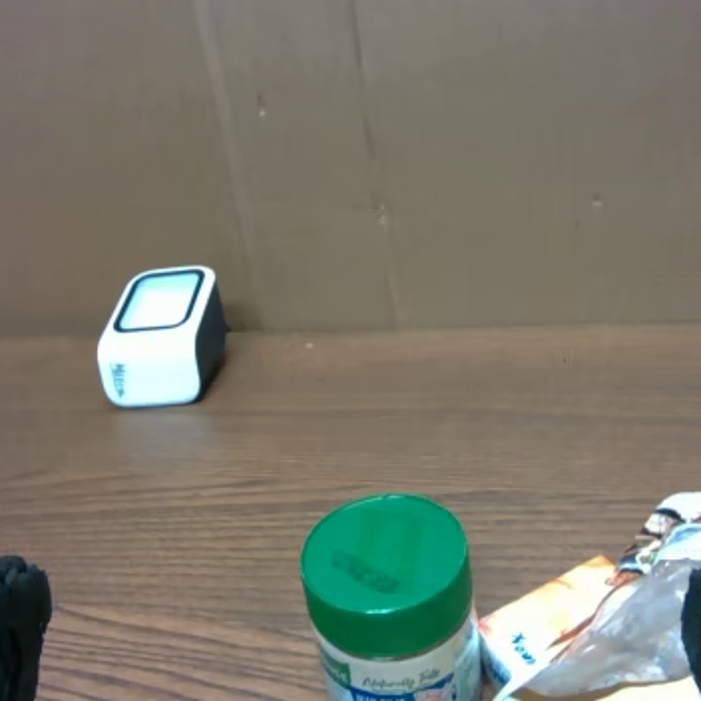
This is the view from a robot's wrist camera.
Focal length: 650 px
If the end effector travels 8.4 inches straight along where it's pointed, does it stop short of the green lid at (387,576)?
No.
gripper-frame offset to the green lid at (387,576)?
0.1 inches right, 4.1 inches down, 4.4 inches forward.
